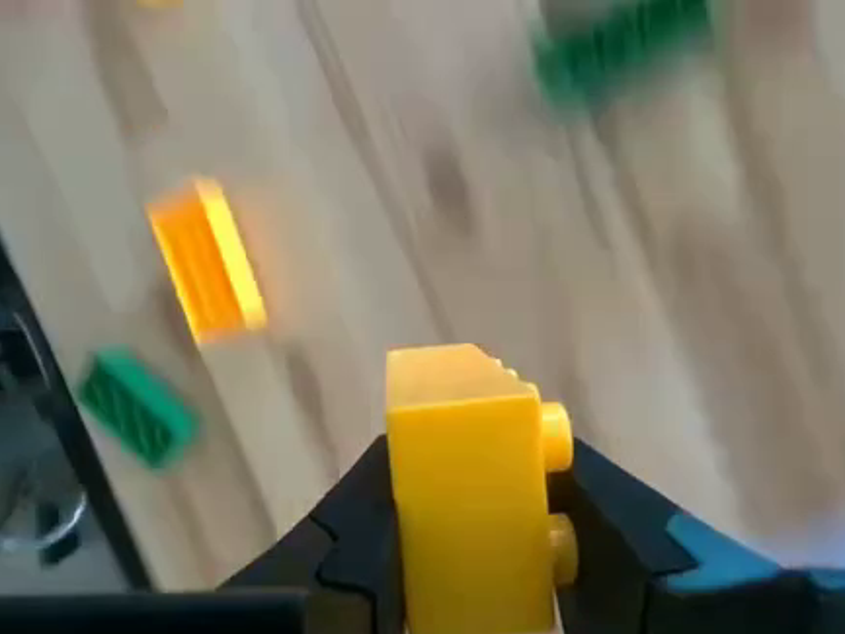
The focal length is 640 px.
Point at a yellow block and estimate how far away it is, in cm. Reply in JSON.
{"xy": [477, 435], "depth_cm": 7.9}
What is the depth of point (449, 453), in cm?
7.9
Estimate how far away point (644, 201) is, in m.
0.26
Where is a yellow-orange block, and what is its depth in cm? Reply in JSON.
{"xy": [192, 215], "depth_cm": 29.8}
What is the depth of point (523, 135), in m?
0.27
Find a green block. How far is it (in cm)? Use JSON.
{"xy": [131, 400], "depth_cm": 32.9}
